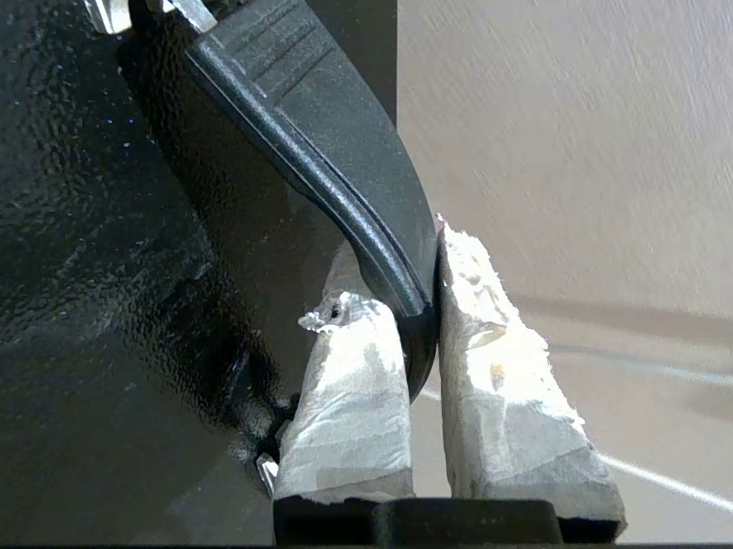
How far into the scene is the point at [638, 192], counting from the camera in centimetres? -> 32.4
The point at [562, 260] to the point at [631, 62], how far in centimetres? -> 16.9
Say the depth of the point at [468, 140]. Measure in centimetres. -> 33.9
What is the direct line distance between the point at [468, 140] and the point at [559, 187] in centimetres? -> 6.7
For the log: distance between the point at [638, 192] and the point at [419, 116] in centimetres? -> 14.4
